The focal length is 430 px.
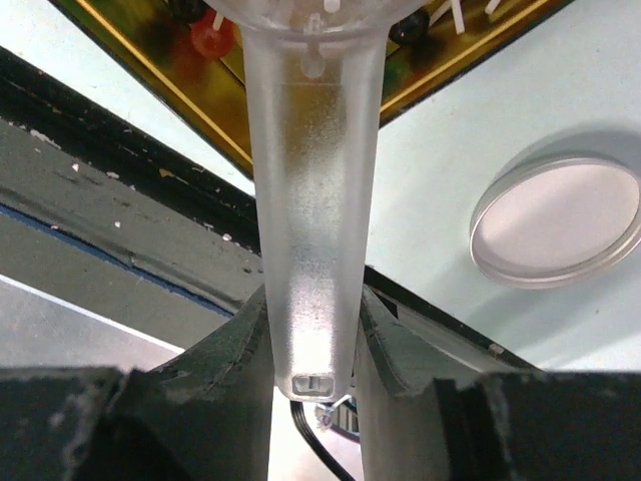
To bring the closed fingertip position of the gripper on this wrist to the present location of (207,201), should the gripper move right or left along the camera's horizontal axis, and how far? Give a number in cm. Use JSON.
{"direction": "left", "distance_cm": 6.0}

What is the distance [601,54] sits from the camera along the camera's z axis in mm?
170

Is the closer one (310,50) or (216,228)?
(310,50)

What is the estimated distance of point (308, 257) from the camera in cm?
9.5

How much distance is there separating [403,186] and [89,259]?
187 millimetres

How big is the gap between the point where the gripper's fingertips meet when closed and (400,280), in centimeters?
12.7

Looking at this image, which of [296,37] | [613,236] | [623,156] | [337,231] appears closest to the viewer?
[296,37]

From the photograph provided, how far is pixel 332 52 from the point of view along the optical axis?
69mm

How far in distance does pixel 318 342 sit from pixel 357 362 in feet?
0.04

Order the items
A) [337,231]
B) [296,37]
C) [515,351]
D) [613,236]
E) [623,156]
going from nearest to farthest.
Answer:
[296,37] → [337,231] → [623,156] → [613,236] → [515,351]

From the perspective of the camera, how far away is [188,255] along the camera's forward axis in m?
0.25

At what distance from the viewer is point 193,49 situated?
0.16 m

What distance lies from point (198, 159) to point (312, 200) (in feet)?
0.47

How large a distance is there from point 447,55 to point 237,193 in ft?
0.44

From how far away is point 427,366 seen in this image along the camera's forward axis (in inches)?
3.10

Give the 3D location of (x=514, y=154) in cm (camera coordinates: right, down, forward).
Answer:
(9.1, -4.0, 20.2)

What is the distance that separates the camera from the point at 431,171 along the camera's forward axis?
21.1cm

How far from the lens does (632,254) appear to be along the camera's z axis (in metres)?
0.24

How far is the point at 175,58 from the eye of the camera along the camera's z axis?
148 millimetres

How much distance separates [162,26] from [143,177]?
0.09 m

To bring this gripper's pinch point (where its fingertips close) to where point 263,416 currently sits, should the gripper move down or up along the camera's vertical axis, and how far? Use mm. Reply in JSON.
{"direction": "down", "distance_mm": 23}

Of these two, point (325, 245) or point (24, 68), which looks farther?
point (24, 68)

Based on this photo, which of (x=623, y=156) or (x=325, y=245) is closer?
(x=325, y=245)

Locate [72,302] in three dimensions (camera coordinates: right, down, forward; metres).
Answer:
(-0.166, 0.041, 0.285)

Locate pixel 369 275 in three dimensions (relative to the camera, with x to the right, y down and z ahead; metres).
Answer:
(0.031, 0.022, 0.280)

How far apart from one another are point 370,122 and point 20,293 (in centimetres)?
29.7

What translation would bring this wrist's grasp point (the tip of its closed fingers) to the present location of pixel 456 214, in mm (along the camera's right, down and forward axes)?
(74, -32, 79)
